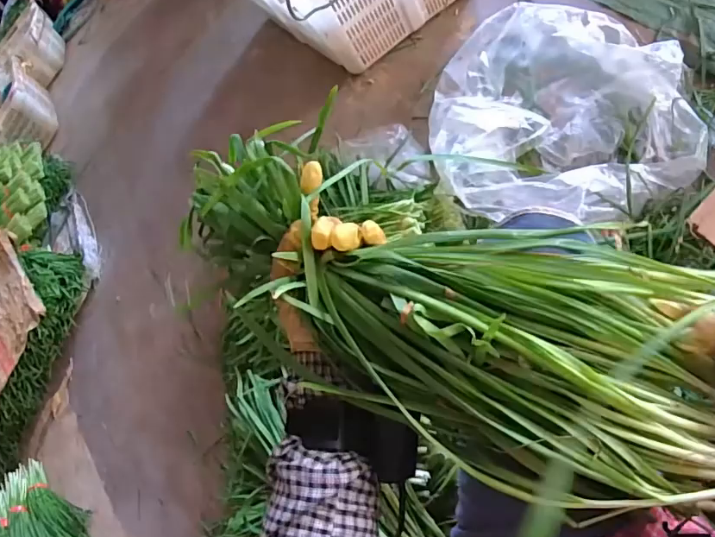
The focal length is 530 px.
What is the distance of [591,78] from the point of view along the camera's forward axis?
3.191 feet

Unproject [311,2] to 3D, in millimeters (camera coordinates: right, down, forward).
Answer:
(-140, -539, 996)

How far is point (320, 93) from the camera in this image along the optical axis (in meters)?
1.35

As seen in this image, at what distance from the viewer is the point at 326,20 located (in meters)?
1.08

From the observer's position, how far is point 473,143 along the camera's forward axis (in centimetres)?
83.8

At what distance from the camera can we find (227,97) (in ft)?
5.10

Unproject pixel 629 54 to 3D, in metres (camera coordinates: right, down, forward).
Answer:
(0.462, -0.424, 0.845)

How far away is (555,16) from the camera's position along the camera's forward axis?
0.92m

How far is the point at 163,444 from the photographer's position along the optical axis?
1175mm

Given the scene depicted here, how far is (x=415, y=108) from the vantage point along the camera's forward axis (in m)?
1.16

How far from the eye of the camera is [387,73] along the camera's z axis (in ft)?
4.10
